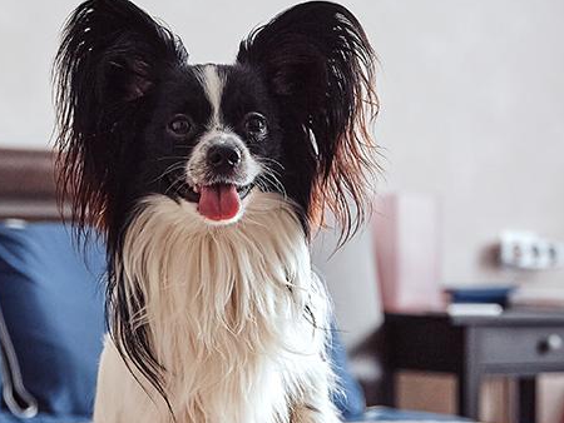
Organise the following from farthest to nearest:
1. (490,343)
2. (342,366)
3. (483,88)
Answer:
(483,88) → (490,343) → (342,366)

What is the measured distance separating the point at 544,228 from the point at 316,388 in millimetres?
2931

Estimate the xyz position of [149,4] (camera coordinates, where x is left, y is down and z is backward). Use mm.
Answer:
(357, -557, -3396)

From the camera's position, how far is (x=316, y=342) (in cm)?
120

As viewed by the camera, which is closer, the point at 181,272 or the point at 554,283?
the point at 181,272

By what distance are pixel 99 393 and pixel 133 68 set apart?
315mm

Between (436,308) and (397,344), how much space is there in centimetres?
19

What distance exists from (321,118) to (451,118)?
273 centimetres

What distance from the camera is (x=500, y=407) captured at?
3.98m

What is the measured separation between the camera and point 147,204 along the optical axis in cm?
113

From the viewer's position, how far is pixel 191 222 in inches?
44.4

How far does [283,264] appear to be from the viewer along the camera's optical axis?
1.17m

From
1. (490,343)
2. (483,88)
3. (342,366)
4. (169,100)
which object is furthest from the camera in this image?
(483,88)

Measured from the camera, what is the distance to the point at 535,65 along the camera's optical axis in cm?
400

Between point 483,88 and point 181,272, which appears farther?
point 483,88

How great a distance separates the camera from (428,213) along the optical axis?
3595mm

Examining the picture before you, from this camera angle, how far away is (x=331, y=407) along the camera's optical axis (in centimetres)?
120

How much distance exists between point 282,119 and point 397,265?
2.39m

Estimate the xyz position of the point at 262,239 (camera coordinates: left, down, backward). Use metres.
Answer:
(0.02, 0.03, -1.16)

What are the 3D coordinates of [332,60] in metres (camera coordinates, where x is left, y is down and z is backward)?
(-0.05, -0.14, -1.15)

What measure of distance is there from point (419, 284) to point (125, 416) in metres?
2.49

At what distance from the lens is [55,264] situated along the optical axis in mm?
2643

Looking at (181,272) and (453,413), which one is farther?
(453,413)
